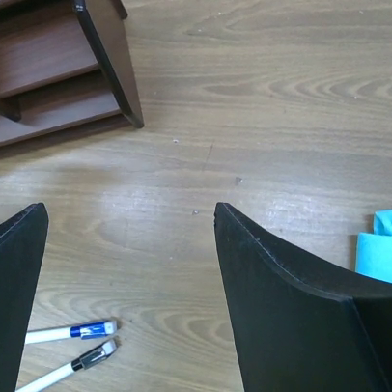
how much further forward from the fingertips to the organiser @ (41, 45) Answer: 18.7 centimeters
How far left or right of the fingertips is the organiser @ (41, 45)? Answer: 7.6 centimeters left
